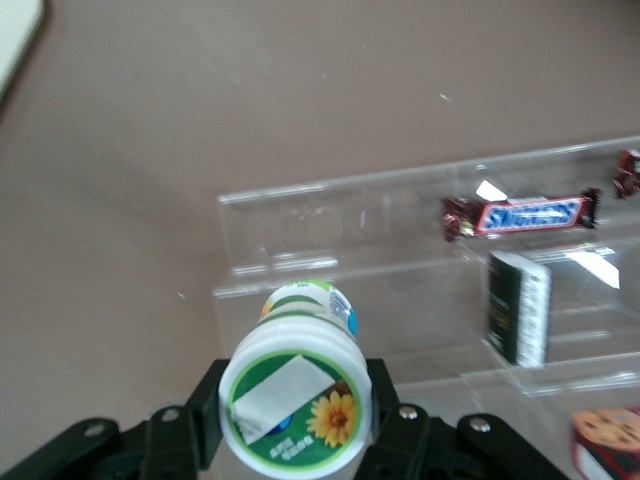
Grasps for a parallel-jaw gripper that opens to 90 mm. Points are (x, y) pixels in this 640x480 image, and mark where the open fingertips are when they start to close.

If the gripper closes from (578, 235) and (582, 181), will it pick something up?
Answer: No

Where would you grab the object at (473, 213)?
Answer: [[509, 187], [510, 240]]

